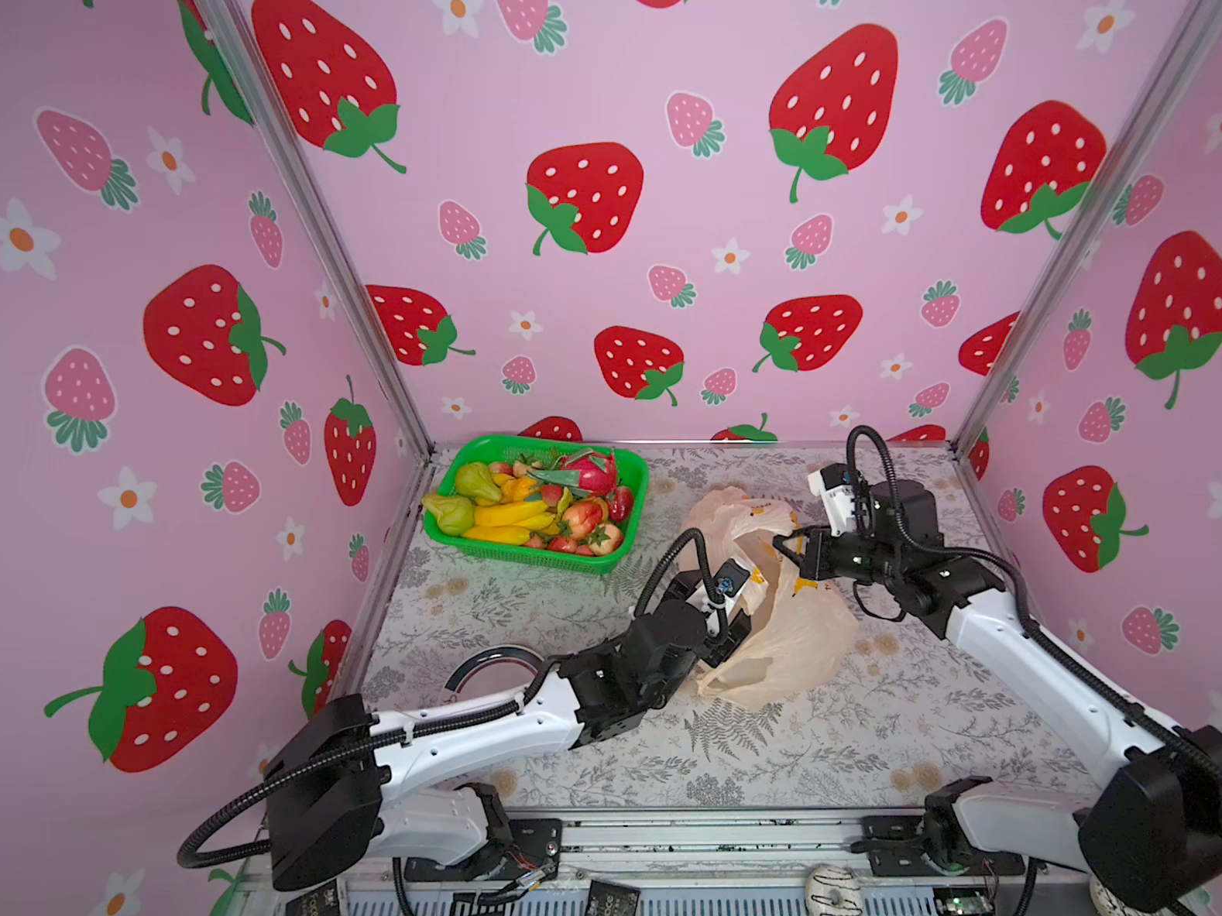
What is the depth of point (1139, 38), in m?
0.73
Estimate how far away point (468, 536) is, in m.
1.00
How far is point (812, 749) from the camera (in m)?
0.84
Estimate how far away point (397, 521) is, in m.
1.17
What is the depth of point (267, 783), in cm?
38.3
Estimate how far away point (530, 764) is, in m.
0.83
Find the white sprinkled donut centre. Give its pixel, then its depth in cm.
(832, 892), 70.6 cm
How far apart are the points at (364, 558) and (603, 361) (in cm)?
58.4
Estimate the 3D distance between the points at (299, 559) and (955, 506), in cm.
118.1
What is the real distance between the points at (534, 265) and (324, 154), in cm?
32.6
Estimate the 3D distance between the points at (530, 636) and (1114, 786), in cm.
77.5
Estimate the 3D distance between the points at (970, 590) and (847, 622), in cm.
28.3
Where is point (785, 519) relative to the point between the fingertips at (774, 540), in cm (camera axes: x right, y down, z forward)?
0.7, -3.2, -3.8
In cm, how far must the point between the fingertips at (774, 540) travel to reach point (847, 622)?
16.8
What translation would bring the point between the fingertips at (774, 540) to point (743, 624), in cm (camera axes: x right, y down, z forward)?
-6.2, 9.0, -12.9
